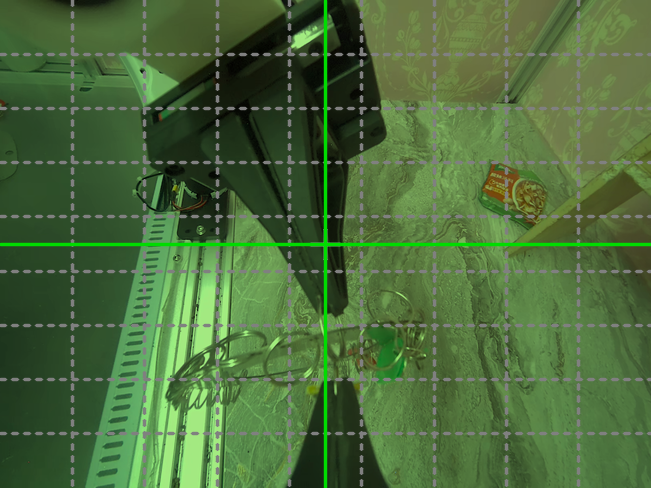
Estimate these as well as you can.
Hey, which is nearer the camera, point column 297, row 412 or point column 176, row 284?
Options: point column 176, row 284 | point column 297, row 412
point column 297, row 412

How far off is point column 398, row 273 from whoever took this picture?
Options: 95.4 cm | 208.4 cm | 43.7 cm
43.7 cm

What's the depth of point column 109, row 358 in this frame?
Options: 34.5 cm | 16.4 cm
34.5 cm

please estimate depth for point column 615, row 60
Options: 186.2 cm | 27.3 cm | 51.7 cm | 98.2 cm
51.7 cm

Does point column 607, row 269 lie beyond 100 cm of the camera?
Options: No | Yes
No

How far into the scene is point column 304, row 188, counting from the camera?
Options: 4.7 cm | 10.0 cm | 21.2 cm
10.0 cm

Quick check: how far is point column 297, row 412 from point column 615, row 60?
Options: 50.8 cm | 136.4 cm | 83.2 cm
83.2 cm

